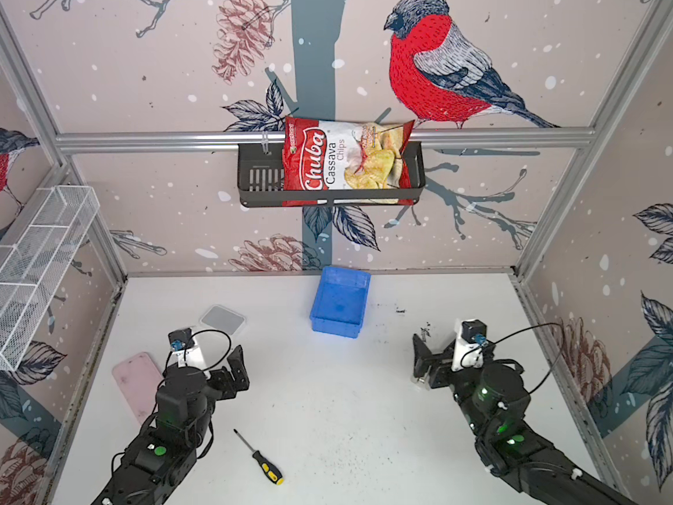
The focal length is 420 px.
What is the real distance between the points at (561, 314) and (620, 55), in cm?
58.3
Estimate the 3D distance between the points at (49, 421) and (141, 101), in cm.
73.2
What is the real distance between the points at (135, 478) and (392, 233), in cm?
91.2
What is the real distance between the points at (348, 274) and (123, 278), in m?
0.666
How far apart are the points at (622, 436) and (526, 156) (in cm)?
66.1
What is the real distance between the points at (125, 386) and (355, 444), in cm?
53.9
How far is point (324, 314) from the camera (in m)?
1.133
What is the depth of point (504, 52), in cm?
84.3
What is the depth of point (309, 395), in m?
0.983
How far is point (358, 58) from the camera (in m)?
0.857
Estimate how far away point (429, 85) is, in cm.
89.4
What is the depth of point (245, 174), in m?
0.953
